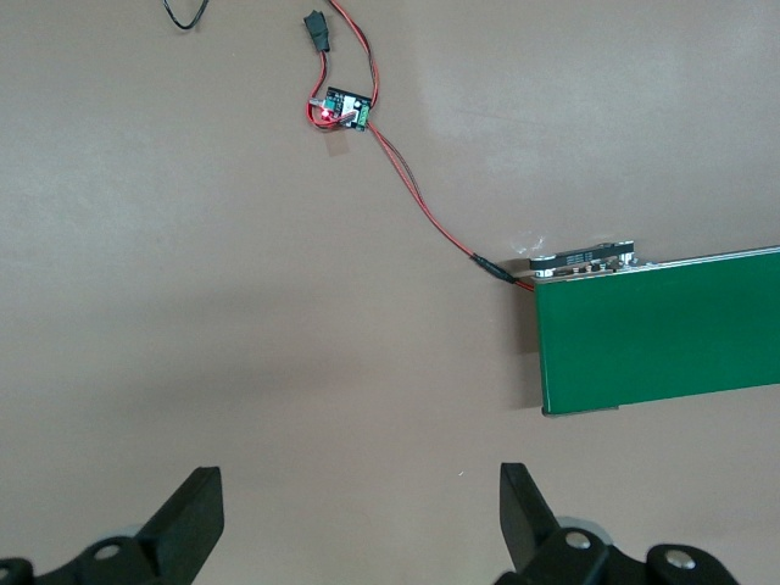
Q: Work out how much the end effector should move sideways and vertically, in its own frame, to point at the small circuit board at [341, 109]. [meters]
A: Left: 0.047 m; up: 0.235 m.
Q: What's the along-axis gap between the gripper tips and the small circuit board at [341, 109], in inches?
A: Around 14.4 in.
